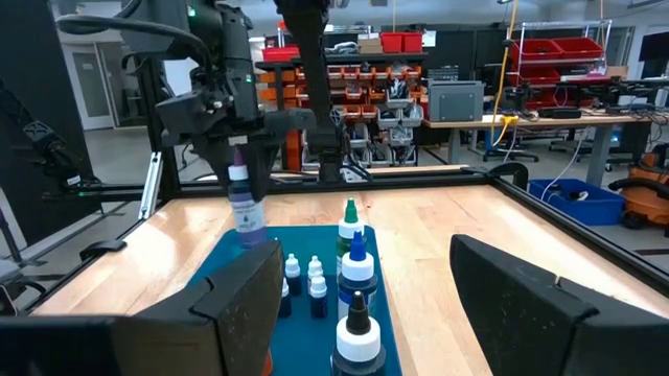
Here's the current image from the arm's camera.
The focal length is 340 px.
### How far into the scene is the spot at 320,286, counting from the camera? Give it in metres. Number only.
0.36

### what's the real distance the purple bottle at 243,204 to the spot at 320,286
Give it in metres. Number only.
0.12

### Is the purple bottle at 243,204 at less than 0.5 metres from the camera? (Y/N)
Y

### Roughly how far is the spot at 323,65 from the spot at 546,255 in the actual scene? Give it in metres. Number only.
0.48

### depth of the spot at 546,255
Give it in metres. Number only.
0.47

